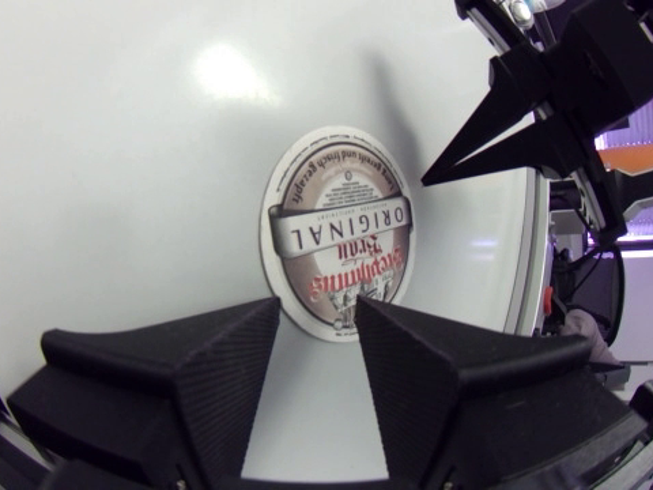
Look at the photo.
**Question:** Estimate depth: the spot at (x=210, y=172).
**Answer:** Approx. 10.1 centimeters

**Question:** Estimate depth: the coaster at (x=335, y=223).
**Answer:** Approx. 13.8 centimeters

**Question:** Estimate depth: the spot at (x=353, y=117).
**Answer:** Approx. 14.7 centimeters

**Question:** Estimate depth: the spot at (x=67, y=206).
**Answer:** Approx. 6.9 centimeters

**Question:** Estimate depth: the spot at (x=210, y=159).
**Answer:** Approx. 10.1 centimeters

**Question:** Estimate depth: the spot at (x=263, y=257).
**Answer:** Approx. 11.5 centimeters

